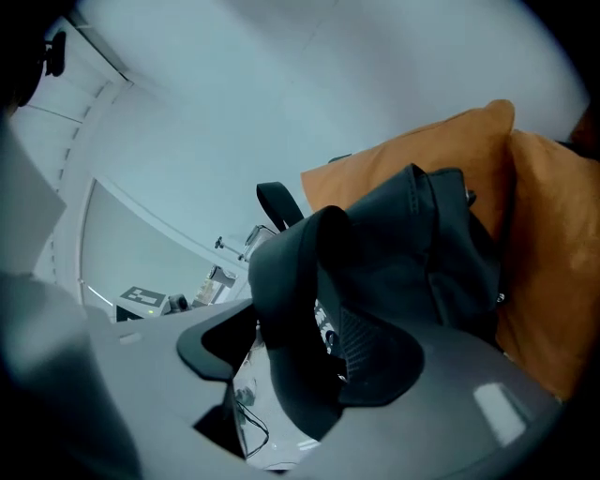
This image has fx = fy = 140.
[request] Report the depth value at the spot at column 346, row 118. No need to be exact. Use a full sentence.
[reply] The camera sees the spot at column 346, row 118 at a depth of 30 centimetres.
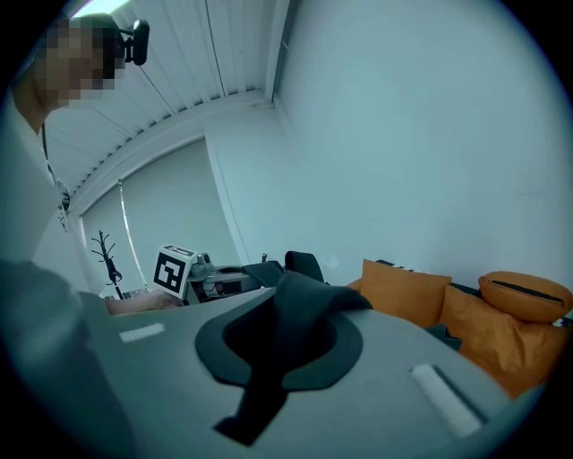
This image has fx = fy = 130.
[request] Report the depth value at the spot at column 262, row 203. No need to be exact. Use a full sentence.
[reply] The camera sees the spot at column 262, row 203 at a depth of 165 centimetres.
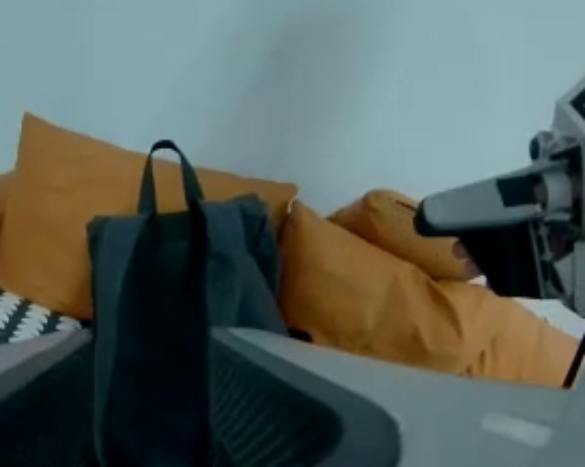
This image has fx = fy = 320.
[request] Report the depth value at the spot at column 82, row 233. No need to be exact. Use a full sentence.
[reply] The camera sees the spot at column 82, row 233 at a depth of 49 centimetres.
